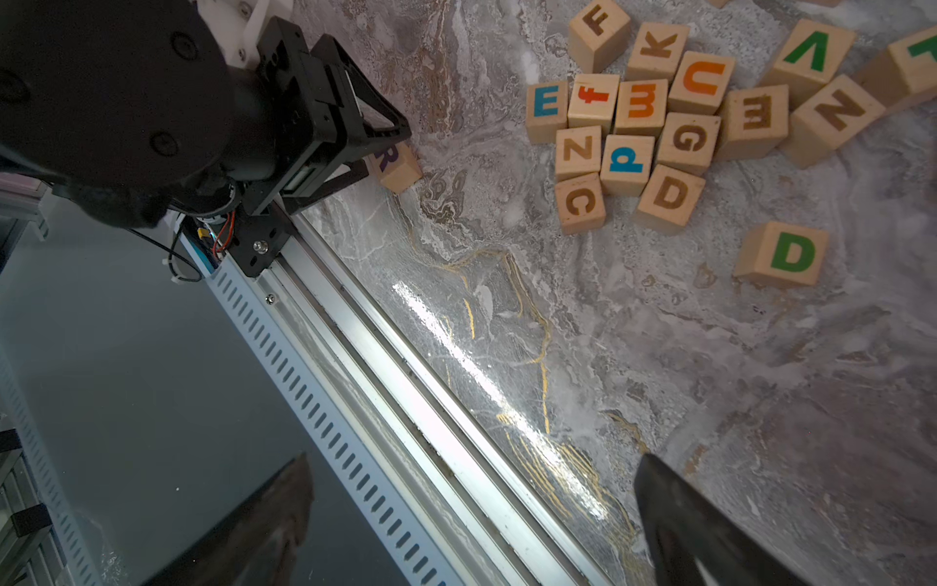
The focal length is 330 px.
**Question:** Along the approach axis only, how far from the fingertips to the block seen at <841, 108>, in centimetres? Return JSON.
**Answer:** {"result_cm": 14.5}

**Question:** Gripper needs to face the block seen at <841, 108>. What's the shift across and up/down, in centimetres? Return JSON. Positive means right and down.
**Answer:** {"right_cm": 20.7, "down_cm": -8.9}

